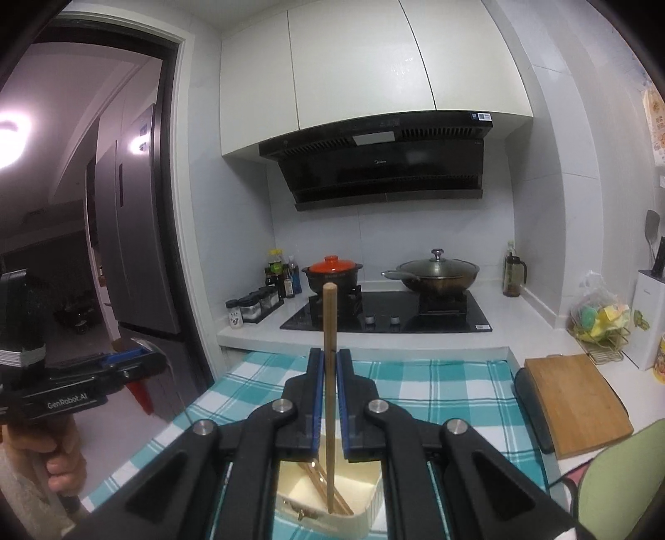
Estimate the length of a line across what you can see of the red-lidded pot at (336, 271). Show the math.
True size ≈ 20.0 cm
Edges: (306, 275), (357, 274)
Apparent size = √((357 − 306)² + (275 − 274)²) = 51 px
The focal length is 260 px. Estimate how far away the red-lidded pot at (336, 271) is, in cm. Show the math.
Depth = focal length × true size / apparent size = 260 × 20.0 / 51 = 102.0 cm
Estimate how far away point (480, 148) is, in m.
0.76
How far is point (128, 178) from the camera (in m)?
0.84
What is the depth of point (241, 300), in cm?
100.1
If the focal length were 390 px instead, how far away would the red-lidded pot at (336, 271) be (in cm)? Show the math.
Depth = focal length × true size / apparent size = 390 × 20.0 / 51 = 152.9 cm
